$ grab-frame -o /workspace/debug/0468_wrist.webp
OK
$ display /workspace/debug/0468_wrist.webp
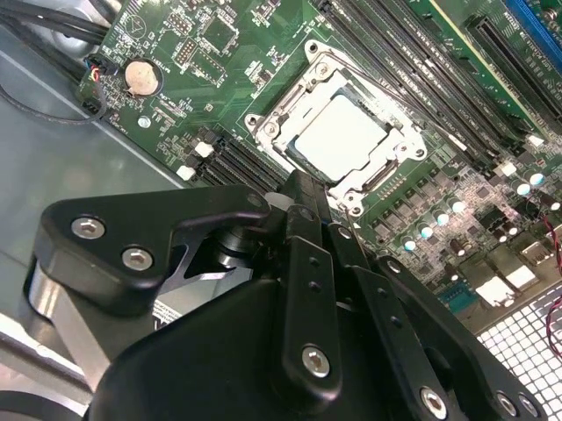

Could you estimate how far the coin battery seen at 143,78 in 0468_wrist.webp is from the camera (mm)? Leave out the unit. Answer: 209
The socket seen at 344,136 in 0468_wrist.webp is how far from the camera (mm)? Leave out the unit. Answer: 216
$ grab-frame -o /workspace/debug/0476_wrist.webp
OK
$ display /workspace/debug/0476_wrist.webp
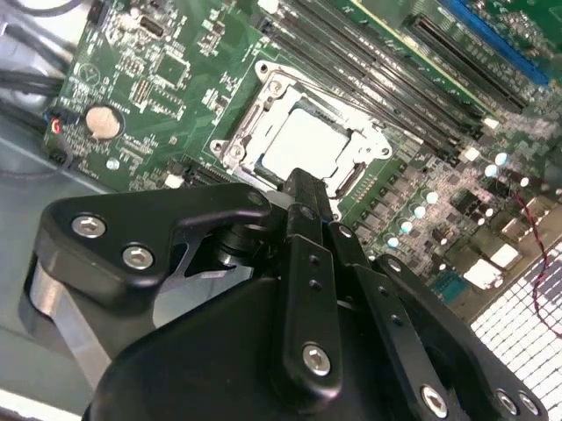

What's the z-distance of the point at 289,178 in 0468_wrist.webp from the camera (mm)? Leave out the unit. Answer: 162
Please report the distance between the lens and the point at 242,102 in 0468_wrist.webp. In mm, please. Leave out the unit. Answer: 218
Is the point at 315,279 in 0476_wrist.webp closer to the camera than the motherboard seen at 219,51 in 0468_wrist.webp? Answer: Yes.
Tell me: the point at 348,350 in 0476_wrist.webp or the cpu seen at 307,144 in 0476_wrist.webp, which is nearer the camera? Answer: point at 348,350 in 0476_wrist.webp
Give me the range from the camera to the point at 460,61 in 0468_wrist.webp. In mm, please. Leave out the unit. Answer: 192
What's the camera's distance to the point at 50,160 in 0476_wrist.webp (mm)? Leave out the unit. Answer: 222
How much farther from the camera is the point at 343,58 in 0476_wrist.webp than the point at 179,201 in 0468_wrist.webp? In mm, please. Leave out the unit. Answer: 112
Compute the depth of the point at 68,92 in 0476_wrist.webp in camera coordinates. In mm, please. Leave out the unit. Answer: 211
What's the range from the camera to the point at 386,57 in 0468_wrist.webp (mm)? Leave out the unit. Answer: 200
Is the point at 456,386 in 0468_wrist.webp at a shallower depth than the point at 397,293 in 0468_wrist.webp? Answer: Yes.
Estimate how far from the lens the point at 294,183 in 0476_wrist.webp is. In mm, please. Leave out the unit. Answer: 150
